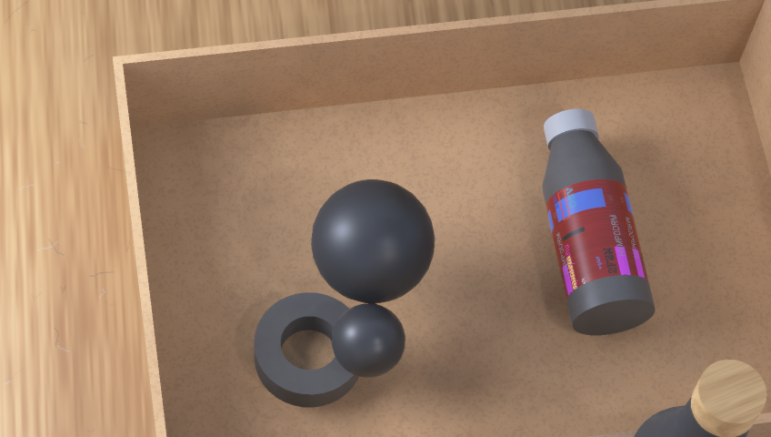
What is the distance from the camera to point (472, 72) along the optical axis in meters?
1.186

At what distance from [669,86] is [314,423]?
0.305m

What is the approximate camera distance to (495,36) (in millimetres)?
1154

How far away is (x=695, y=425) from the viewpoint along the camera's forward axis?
0.895 metres

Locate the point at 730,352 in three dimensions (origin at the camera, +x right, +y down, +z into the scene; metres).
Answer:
(0.194, 0.076, 1.138)

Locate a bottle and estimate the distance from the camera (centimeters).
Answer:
(593, 229), 111.6 centimeters

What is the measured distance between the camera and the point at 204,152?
1176mm

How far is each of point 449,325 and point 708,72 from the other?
234 millimetres

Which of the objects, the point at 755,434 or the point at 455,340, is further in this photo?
the point at 455,340

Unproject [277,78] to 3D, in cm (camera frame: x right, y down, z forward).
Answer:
(-6.2, -8.0, 115.7)

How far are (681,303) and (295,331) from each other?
0.723ft

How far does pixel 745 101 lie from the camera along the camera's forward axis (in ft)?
3.982

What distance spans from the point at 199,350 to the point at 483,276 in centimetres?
16.7

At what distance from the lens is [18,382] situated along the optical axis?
1108mm

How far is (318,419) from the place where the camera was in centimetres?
110.5

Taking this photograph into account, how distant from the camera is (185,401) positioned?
1105 mm
